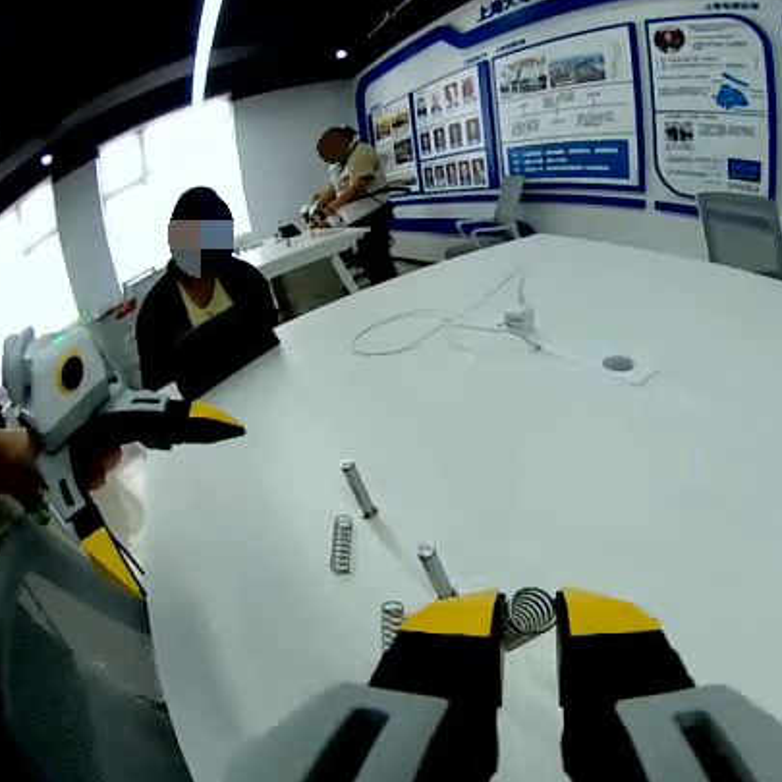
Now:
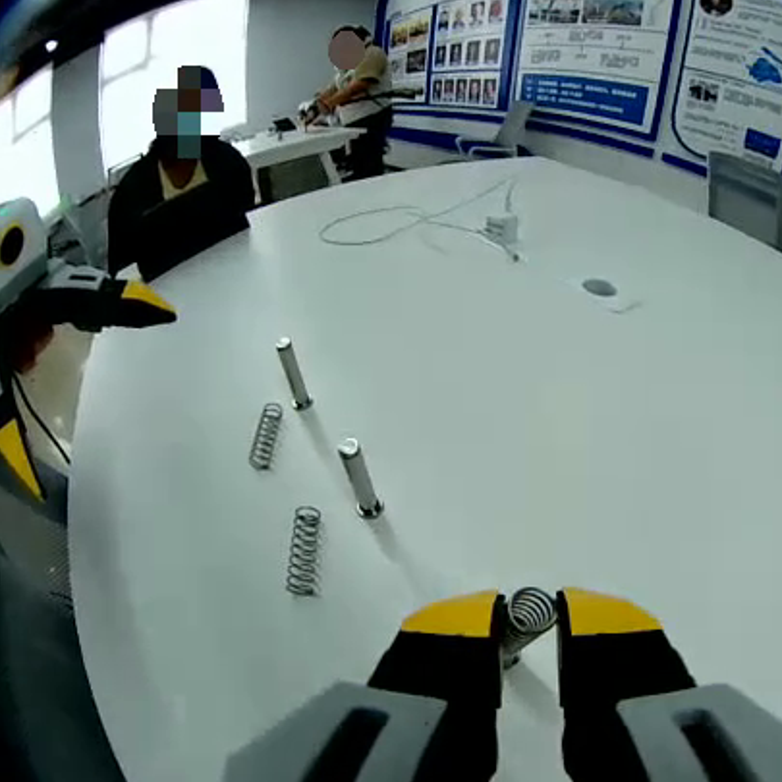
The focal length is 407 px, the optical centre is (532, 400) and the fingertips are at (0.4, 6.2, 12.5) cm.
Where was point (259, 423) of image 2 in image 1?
[333, 534]
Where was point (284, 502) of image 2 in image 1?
[369, 600]
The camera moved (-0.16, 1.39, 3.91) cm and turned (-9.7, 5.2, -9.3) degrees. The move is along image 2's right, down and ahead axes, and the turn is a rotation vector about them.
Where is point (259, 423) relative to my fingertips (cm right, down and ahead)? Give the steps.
Same point in image 1: (333, 534)
Lens distortion: too large to triangulate
Depth by eye ≈ 24.9 cm
Right of the camera ≈ -19.9 cm
Down from the camera ≈ 1.7 cm
From the fingertips = (right, down, depth) − fingertips = (-19.9, 1.7, 24.9) − (0.4, 6.2, 12.5) = (-20.3, -4.5, 12.4) cm
Is that point where the fingertips would close? no
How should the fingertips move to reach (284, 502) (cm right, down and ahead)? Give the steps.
Same point in image 1: (369, 600)
Lens distortion: too large to triangulate
Depth by eye ≈ 21.6 cm
Right of the camera ≈ -15.6 cm
Down from the camera ≈ 6.5 cm
From the fingertips = (right, down, depth) − fingertips = (-15.6, 6.5, 21.6) − (0.4, 6.2, 12.5) = (-16.0, 0.3, 9.1) cm
Is that point where the fingertips would close? no
